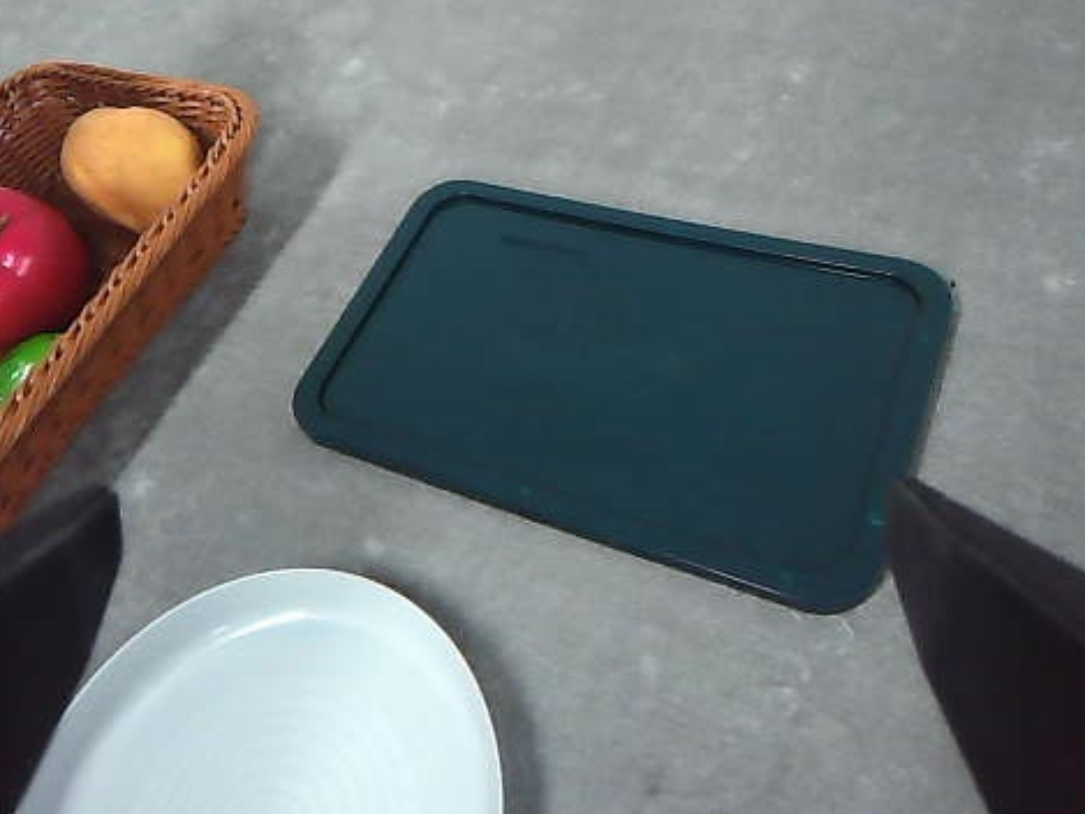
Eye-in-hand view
From the lens, the dark green tray is about 45 centimetres away.
At full length, the dark green tray measures close to 27 centimetres.
